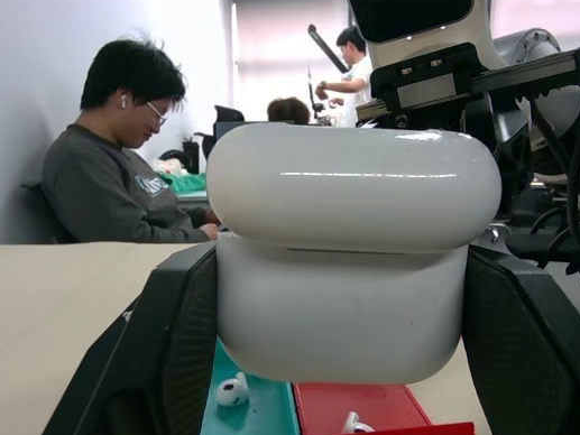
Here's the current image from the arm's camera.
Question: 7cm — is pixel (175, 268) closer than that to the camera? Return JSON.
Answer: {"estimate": false}

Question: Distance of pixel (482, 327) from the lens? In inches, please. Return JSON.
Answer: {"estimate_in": 3.2}

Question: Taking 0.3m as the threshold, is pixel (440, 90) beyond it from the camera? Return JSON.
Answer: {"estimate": false}

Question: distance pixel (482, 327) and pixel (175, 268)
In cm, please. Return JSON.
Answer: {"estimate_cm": 5.9}

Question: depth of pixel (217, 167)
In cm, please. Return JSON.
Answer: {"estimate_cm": 8.2}

